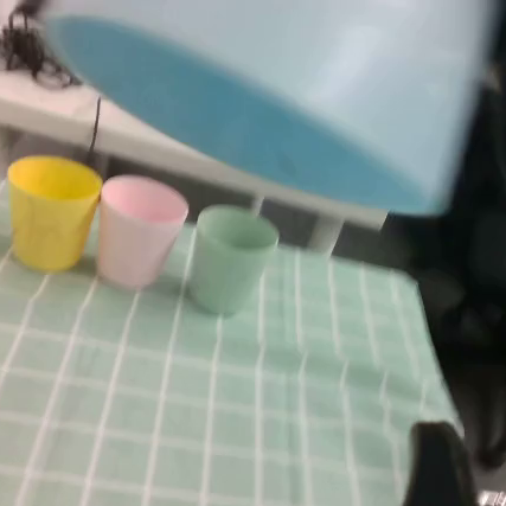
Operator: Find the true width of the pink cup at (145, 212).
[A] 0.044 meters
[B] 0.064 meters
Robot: B
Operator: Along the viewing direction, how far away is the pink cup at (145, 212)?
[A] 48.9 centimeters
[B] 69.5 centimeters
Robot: B
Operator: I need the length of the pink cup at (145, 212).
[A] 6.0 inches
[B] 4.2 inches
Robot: B
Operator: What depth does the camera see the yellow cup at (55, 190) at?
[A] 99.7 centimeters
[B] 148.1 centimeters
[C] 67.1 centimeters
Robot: C
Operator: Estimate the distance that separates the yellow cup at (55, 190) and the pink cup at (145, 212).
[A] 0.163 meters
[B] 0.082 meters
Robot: B
